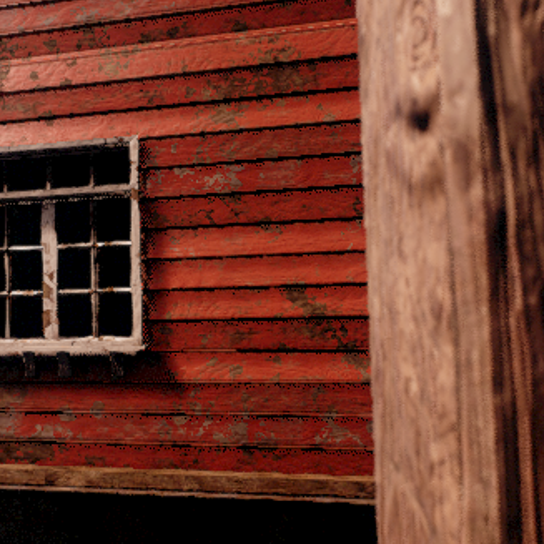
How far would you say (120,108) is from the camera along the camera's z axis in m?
3.69

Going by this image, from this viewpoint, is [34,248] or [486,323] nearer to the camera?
[486,323]

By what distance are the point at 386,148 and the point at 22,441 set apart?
12.8 feet

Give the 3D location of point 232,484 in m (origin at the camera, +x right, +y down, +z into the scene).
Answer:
(-0.28, 1.40, 3.45)

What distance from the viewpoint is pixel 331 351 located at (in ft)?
11.8

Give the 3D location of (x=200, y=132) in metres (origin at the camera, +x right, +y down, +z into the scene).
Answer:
(-0.51, -0.96, 3.68)

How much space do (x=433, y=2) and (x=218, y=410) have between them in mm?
3423

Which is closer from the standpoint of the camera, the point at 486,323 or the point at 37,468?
the point at 486,323

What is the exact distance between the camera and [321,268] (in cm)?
363

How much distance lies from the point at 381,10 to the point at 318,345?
3.24 metres

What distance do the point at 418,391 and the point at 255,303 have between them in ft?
10.6

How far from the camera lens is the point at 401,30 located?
0.40 metres

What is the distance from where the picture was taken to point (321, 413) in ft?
11.7

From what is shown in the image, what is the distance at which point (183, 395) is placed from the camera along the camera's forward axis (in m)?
3.59

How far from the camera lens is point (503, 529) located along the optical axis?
1.13 feet

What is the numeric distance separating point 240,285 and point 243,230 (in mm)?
375

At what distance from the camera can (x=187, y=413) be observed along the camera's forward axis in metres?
3.57

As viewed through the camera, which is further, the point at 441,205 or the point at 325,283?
the point at 325,283

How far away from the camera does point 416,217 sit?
1.27ft

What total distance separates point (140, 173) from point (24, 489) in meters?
2.49

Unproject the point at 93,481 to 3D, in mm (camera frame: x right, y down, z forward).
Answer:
(-1224, 1446, 3449)
